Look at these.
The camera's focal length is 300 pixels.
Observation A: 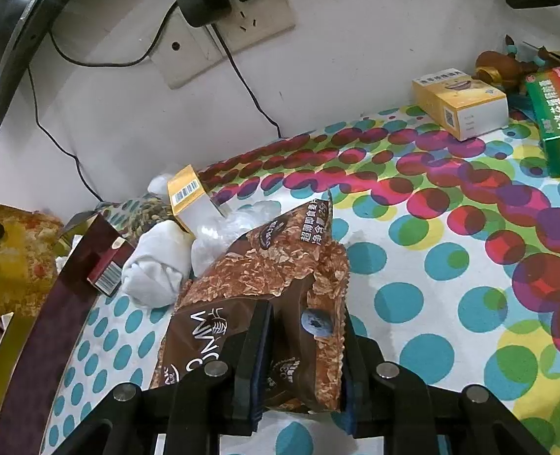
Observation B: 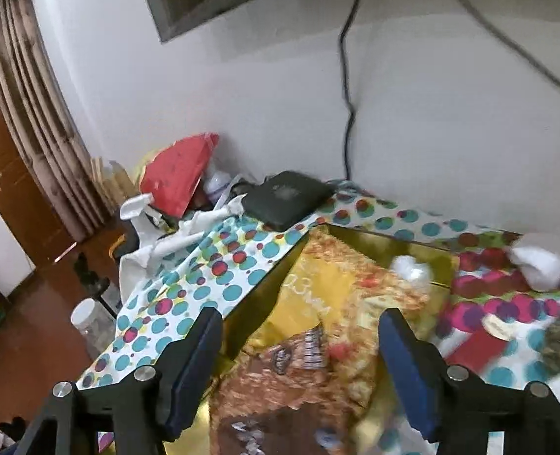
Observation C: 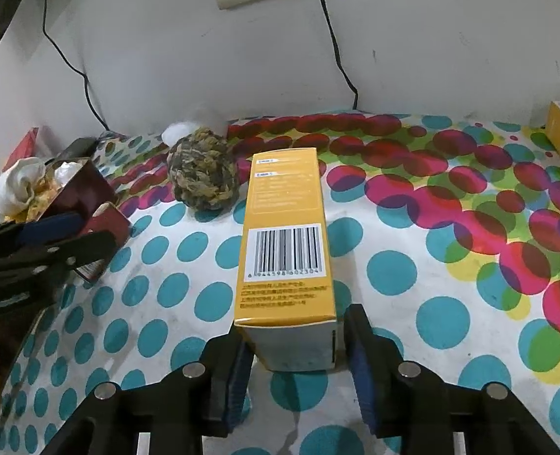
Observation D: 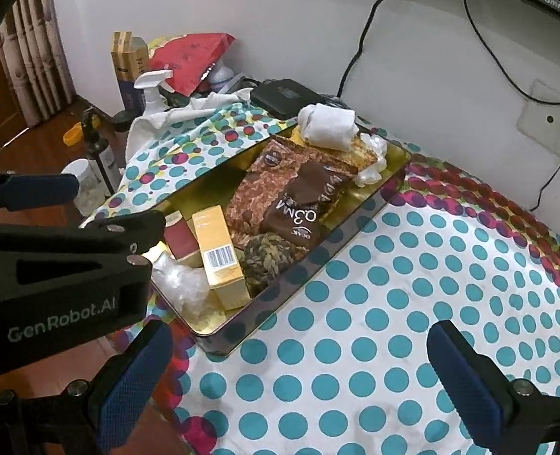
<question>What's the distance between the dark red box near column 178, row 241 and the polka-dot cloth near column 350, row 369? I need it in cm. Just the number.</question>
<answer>20.6</answer>
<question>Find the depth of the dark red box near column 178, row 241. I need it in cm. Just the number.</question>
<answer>29.3</answer>
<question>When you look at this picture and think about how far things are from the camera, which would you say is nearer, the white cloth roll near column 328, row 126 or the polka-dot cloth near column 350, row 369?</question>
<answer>polka-dot cloth</answer>
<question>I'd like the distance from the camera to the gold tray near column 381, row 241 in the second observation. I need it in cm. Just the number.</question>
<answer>27.0</answer>
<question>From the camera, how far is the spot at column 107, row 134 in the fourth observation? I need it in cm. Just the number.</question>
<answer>158.4</answer>
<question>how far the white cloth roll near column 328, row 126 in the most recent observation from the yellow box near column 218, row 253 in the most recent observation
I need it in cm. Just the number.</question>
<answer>19.0</answer>
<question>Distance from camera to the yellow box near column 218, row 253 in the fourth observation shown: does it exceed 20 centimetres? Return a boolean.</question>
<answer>True</answer>
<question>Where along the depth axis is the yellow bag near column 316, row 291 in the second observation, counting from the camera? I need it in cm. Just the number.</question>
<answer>23.2</answer>
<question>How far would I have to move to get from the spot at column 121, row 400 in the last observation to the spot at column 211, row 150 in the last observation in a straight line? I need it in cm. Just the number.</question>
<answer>42.2</answer>
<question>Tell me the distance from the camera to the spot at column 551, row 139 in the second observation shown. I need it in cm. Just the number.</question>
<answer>19.1</answer>
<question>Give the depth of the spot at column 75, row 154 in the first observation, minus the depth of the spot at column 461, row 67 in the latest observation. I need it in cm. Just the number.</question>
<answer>11.2</answer>
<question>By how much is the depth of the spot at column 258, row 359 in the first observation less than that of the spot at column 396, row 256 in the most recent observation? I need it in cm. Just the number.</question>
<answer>24.2</answer>
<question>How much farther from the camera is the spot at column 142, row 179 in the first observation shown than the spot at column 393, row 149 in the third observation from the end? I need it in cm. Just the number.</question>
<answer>11.1</answer>
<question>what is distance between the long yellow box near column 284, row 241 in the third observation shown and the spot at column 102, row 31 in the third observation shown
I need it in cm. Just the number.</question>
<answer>37.5</answer>
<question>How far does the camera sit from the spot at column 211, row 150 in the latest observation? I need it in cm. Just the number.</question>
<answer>45.0</answer>
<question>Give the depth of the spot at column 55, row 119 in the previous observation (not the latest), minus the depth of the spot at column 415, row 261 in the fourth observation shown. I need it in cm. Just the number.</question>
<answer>15.7</answer>
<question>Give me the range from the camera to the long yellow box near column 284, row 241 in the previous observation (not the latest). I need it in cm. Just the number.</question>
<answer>10.0</answer>
